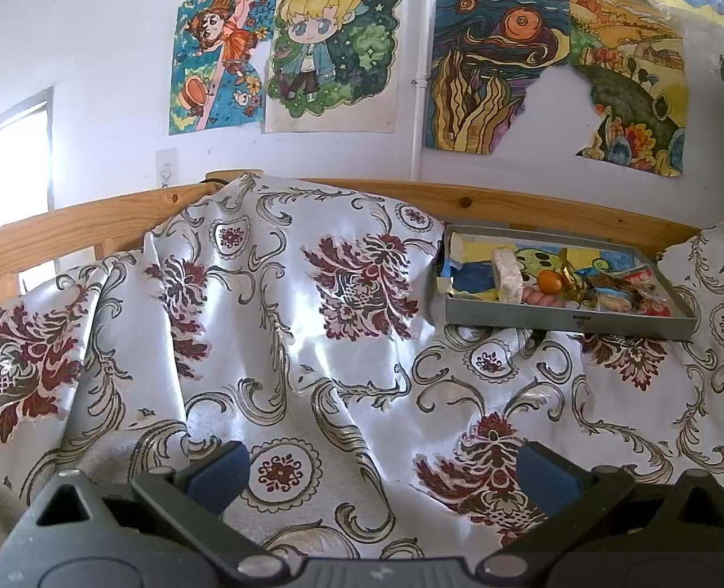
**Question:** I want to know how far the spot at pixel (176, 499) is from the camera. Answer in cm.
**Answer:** 7.6 cm

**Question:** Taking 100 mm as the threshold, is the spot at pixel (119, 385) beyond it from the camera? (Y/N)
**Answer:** Y

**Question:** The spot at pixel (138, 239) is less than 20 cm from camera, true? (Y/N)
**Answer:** N

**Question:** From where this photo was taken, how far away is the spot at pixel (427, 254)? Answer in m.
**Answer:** 0.578 m

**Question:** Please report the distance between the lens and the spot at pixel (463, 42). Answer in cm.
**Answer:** 66.5 cm

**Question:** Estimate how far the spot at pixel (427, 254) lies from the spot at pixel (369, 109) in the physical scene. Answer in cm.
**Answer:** 34.5 cm

